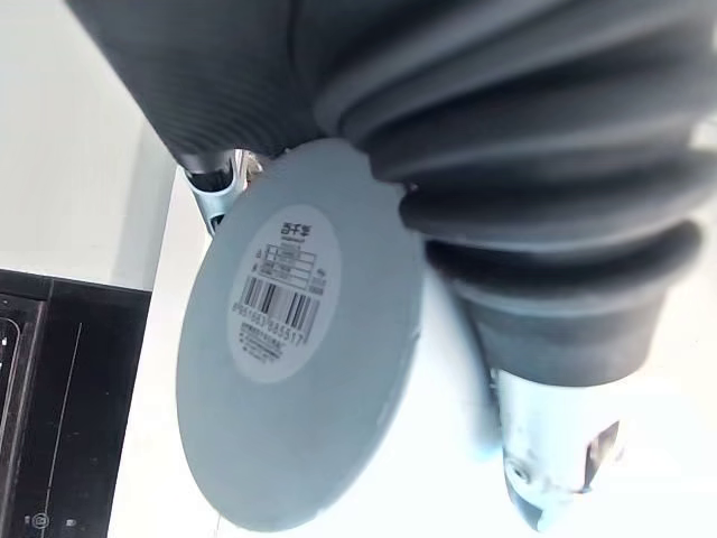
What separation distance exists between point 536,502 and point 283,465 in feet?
0.190

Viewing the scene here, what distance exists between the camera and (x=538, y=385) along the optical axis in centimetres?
6.6

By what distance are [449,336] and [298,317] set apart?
0.034m

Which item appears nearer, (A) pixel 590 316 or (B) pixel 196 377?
(A) pixel 590 316

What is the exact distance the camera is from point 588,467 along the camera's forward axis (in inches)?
2.89

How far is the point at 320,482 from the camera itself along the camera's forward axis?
64 mm

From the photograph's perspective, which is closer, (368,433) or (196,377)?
(368,433)

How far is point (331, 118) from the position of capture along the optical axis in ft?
0.209

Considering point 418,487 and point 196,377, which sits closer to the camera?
point 418,487

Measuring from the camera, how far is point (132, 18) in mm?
60

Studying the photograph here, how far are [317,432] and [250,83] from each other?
7.2 cm

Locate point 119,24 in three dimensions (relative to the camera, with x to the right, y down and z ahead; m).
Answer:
(-0.045, -0.047, 0.062)

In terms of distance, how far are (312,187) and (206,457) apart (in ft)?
0.237

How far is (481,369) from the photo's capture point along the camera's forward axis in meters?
0.073

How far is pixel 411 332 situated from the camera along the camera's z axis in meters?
0.061

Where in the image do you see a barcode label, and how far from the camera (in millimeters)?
[280, 303], 82 millimeters

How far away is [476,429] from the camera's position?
7.6 centimetres

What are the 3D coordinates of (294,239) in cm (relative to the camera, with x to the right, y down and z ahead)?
(-1.8, -1.0, 8.3)
